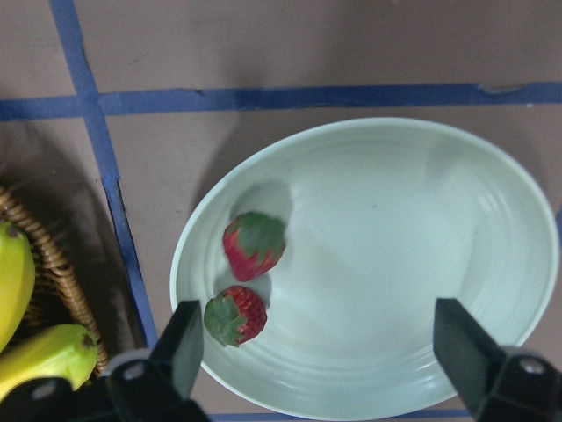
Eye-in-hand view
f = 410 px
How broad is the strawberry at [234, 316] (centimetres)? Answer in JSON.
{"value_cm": 3.2}
